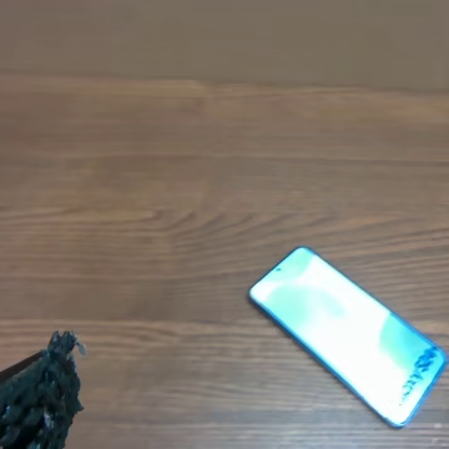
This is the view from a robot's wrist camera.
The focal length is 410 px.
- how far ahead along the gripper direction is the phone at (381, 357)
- 16.8 cm
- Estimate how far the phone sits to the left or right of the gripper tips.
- 8.5 cm right
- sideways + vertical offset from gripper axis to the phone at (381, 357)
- 8.5 cm right; 16.0 cm down
